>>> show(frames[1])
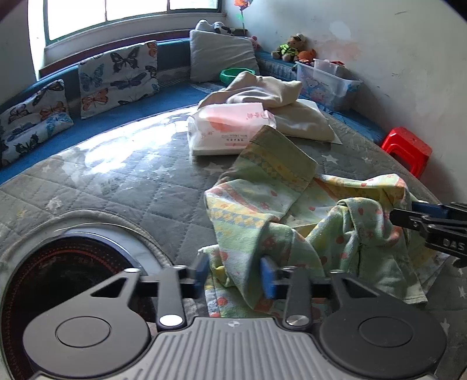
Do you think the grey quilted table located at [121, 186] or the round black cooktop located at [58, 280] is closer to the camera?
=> That's the round black cooktop.
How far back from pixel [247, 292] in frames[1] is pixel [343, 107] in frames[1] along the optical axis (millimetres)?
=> by 1139 mm
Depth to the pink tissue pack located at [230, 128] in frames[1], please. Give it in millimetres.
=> Maybe 300 mm.
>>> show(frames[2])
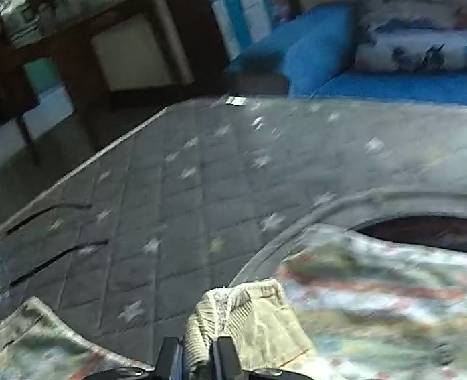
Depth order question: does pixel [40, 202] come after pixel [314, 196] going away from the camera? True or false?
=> true
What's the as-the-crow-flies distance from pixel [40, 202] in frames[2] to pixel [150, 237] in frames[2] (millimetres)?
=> The distance is about 271 mm.
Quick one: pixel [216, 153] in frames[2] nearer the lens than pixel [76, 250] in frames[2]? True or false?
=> false
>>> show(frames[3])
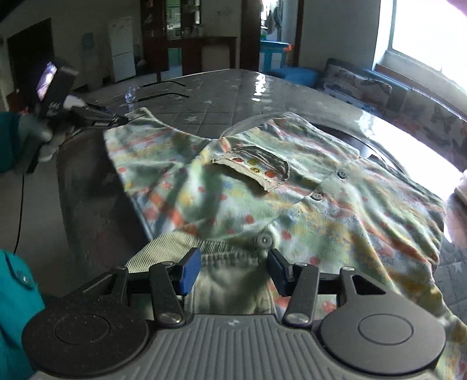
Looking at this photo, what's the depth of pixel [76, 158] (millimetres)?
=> Approximately 290 mm.
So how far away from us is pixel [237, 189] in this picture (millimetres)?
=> Approximately 223 mm.
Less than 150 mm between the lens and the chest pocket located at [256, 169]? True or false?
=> false
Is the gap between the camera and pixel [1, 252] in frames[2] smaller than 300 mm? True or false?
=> false
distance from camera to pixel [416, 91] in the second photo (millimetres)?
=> I'd estimate 1508 mm.
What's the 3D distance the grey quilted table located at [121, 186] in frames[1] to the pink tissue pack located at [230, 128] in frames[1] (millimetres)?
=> It comes to 174 mm.
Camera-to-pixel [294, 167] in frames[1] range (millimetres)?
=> 285 mm, roughly.
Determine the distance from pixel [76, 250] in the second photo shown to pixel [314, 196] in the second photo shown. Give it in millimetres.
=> roughly 281 mm
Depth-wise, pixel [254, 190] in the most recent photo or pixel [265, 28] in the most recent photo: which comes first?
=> That would be pixel [254, 190] in the most recent photo.
